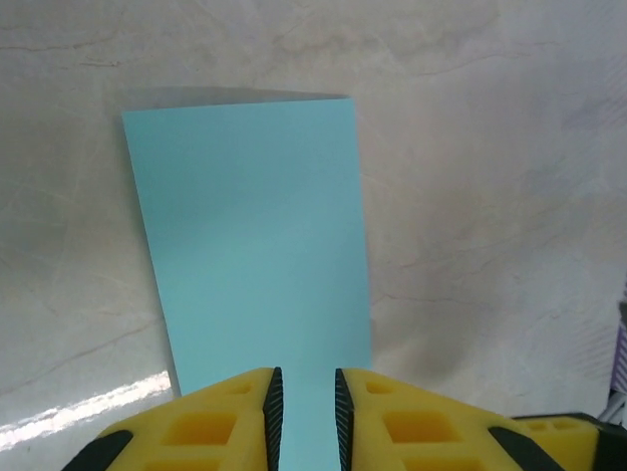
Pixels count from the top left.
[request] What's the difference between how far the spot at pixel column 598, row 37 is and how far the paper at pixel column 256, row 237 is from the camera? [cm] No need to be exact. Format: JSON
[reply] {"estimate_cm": 16}
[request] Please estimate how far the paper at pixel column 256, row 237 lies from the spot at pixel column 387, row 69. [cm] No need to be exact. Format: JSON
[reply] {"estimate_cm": 10}
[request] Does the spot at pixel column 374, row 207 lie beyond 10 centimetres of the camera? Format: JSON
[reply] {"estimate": true}
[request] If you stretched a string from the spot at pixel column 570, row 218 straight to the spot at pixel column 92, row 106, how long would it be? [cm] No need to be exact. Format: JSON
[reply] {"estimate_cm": 36}
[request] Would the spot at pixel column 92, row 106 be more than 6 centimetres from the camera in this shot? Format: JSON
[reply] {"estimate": true}
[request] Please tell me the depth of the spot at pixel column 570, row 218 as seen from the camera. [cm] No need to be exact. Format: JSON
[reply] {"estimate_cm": 34}
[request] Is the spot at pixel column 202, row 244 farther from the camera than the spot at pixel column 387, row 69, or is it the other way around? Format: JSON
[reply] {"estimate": "spot at pixel column 387, row 69"}
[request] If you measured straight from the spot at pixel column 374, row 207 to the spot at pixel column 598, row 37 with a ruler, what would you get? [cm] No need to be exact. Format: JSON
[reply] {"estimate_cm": 27}
